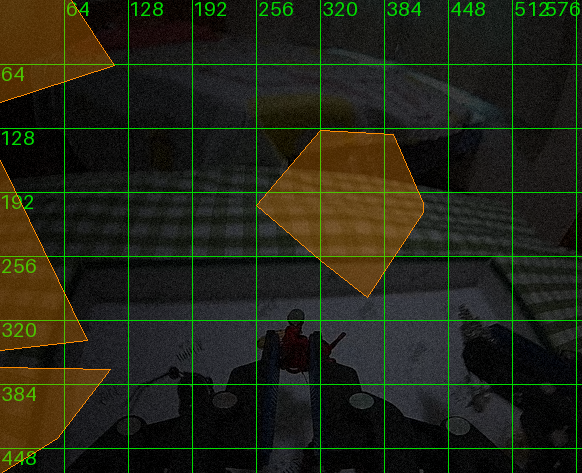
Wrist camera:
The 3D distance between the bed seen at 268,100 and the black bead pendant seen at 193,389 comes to 14.7 inches.
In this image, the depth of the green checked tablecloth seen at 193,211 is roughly 11.2 inches.
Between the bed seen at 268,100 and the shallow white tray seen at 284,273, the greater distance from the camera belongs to the bed.
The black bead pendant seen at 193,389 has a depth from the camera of 5.5 inches.
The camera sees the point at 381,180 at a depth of 17.7 inches.
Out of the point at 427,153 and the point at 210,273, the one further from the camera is the point at 427,153.
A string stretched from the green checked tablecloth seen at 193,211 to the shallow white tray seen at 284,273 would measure 5.1 inches.
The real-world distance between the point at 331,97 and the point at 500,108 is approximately 49.6 inches.
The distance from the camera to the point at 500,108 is 46.6 inches.
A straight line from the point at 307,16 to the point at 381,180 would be 70.5 inches long.
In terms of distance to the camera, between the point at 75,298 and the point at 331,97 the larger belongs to the point at 331,97.
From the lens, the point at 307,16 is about 64.3 inches away.
